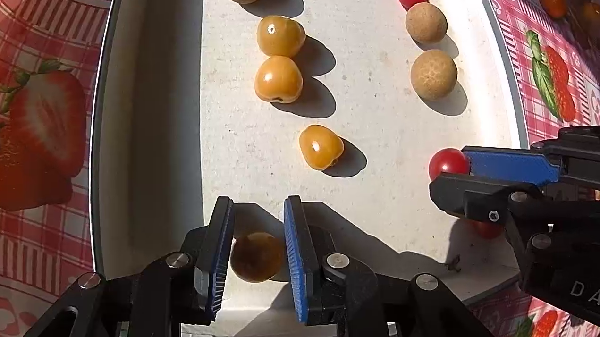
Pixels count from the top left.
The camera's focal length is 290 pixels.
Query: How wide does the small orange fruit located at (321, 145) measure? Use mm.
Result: 19mm
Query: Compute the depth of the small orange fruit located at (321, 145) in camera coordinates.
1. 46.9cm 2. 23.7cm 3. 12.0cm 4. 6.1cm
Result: 3
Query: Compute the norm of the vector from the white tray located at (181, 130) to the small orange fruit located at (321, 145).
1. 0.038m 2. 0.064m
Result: 2
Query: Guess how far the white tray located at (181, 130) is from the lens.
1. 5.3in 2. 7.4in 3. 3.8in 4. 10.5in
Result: 1
